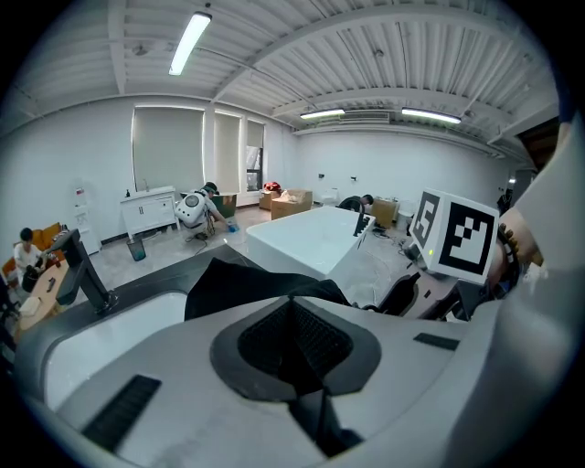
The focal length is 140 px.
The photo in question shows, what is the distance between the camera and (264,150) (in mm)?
4021

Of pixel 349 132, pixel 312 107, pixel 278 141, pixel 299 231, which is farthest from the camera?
pixel 278 141

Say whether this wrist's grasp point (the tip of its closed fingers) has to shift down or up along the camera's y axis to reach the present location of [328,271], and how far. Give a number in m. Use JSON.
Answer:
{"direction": "down", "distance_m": 0.153}

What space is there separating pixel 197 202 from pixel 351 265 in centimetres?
199.3

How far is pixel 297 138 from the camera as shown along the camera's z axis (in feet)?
15.647

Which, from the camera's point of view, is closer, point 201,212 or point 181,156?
point 201,212

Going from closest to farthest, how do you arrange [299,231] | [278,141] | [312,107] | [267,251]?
[267,251], [299,231], [312,107], [278,141]

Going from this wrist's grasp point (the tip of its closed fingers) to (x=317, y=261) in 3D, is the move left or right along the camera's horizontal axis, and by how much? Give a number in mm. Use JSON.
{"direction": "right", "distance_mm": 144}

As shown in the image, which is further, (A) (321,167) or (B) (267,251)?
(A) (321,167)

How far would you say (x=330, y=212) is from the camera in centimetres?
174.6

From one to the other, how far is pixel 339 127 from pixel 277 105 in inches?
74.78

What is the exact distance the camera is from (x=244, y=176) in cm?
386.3

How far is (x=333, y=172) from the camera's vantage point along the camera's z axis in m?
4.386

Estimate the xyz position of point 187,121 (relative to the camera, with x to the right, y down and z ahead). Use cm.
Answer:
(-229.3, -246.9, 216.3)

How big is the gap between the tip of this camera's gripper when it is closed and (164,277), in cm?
39.0

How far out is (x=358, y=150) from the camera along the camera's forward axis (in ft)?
11.943

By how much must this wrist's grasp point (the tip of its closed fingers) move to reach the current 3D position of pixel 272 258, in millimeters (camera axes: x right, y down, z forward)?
(-120, 130, 784)

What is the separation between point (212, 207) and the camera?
75.05 inches

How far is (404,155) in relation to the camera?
2888mm

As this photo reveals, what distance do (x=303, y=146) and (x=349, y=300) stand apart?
207.33 inches

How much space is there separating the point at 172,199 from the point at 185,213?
43.42 inches

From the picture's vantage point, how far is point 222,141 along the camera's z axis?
301.6 cm

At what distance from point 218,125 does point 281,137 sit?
89.08 inches

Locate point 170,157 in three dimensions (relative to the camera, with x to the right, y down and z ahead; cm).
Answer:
(-258.3, -158.3, 220.7)

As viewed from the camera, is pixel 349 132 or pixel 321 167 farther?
pixel 321 167

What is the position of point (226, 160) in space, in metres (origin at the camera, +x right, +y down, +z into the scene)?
(-1.717, -1.901, 3.294)

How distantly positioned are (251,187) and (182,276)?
14.571 ft
